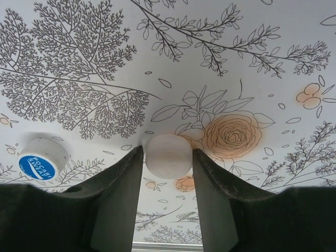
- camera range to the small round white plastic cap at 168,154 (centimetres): 14
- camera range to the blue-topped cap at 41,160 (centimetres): 14
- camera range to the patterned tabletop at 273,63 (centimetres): 11
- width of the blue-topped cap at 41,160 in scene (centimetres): 3
